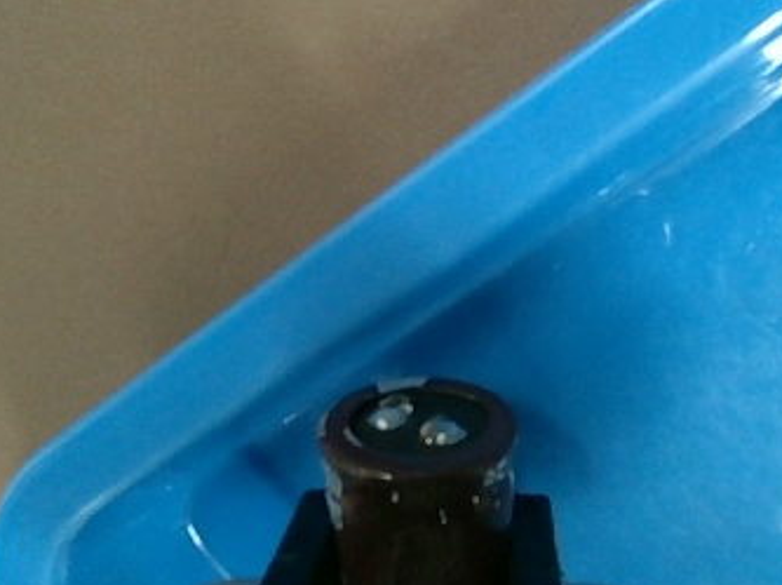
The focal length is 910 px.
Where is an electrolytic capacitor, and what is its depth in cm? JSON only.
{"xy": [414, 452], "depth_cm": 12.9}
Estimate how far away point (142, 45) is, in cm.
15.8
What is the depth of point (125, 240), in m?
0.167
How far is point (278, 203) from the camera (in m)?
0.161
